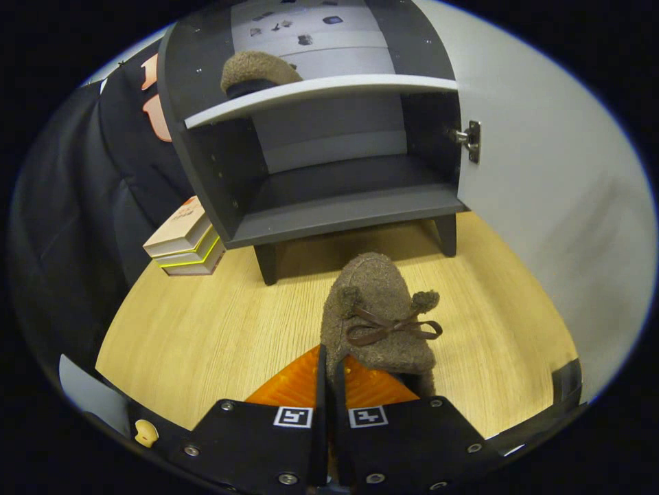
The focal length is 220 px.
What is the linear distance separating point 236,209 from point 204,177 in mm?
80

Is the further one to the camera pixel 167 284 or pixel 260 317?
pixel 167 284

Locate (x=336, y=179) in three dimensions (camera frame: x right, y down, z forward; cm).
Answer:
(1.2, -13.3, 36.6)

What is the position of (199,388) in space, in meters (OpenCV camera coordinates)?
(-0.177, 0.215, 0.207)

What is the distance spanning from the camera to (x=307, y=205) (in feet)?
1.014

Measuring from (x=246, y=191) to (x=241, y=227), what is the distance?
9.0 centimetres

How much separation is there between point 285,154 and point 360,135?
0.541ft

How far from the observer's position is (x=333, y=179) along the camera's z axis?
0.367 metres

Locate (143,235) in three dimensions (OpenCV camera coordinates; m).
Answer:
(-0.826, -0.073, 0.750)

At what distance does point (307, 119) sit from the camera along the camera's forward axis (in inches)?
15.45

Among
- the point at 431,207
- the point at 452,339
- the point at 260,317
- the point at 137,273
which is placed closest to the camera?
the point at 452,339

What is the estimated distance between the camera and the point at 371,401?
0.237 feet

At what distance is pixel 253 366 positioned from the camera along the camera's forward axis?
0.763 feet

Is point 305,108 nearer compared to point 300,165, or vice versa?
point 305,108

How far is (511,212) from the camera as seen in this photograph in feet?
0.514

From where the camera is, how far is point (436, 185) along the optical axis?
0.946 feet

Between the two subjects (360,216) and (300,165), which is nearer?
(360,216)

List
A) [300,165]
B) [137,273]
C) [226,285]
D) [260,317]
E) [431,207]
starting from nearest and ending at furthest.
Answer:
[431,207] → [260,317] → [226,285] → [300,165] → [137,273]

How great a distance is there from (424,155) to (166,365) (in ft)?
2.010

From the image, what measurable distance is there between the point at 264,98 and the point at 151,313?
0.494 metres

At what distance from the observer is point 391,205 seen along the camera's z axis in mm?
265

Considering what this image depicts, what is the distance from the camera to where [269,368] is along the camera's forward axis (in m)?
0.227

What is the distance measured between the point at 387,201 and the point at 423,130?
199mm
